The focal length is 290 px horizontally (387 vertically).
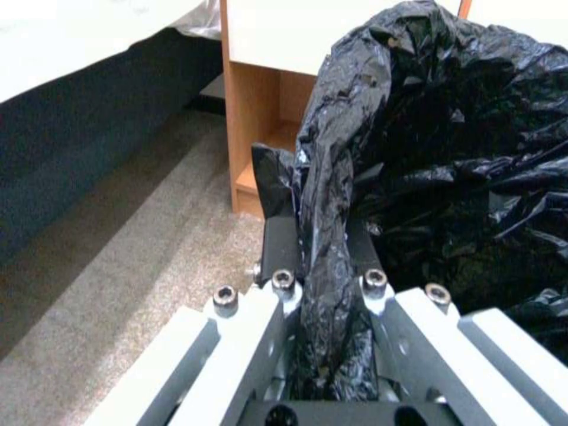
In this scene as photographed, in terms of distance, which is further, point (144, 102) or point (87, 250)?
point (87, 250)

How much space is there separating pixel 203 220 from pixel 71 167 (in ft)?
1.024

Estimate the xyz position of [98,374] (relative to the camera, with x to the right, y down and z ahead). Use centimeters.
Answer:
(-29.2, 19.3, 45.4)

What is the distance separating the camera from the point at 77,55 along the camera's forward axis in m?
0.309

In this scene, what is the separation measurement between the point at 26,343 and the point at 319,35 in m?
0.618

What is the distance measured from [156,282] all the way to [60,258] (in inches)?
8.44

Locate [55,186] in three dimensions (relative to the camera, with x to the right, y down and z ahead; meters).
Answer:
(-0.301, -0.027, 0.380)

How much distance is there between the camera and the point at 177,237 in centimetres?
64.7

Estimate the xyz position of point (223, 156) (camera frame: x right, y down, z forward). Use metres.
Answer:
(-0.176, -0.126, 0.864)

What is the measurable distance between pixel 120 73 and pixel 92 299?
0.317 metres

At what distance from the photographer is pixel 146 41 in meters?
0.483

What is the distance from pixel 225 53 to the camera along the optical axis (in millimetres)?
528

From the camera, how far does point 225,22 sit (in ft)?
1.639

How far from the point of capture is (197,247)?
0.632 m

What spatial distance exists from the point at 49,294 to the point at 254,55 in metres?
0.508

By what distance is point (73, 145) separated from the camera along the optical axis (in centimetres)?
39.2

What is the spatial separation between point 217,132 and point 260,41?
489mm

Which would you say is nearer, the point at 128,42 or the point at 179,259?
the point at 128,42

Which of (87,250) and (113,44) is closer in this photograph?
(113,44)

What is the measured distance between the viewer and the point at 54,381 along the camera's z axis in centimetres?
44.4

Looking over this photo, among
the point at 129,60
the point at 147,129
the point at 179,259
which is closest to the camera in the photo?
the point at 129,60

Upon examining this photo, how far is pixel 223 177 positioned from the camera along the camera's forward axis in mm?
796

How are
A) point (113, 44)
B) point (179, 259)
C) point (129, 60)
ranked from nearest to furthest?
point (113, 44) → point (129, 60) → point (179, 259)
